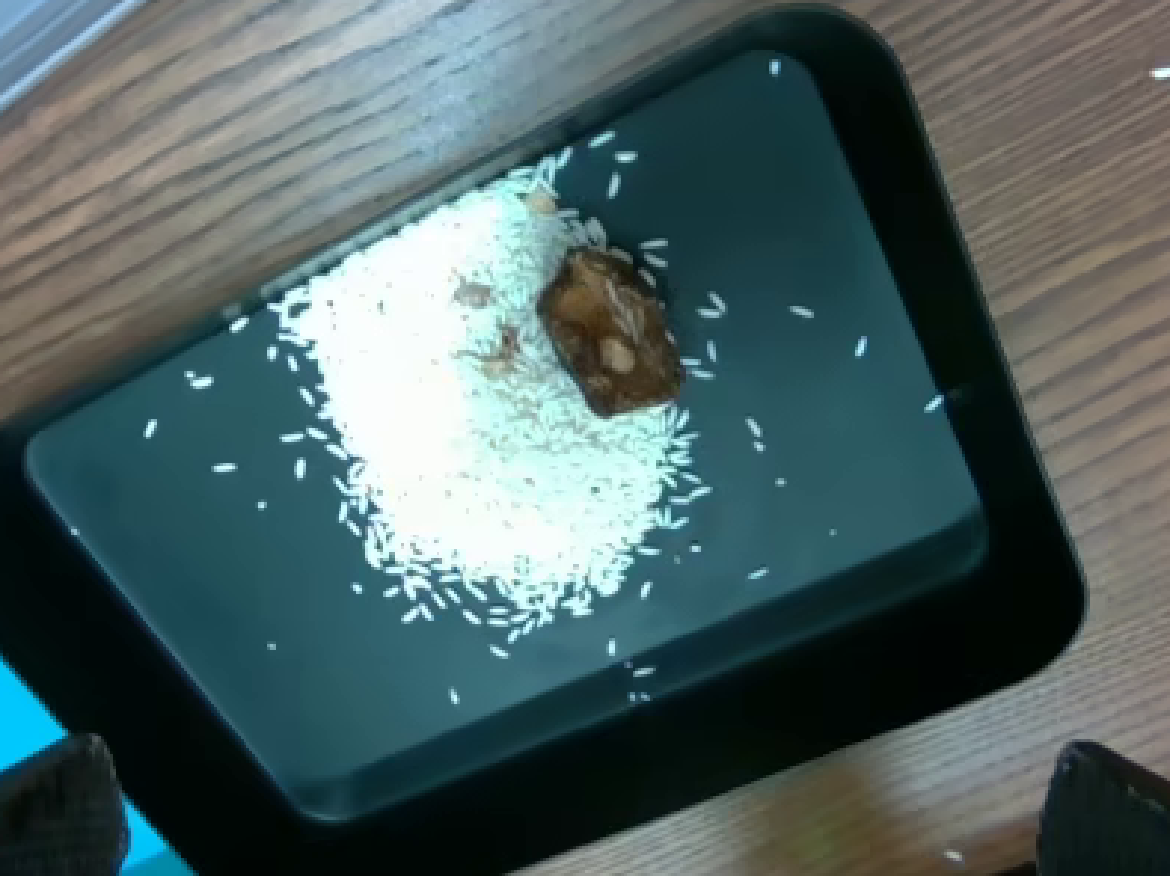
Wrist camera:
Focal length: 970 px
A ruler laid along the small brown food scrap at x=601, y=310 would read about 4.3 centimetres.
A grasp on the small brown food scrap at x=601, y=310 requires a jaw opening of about 2.9 centimetres.
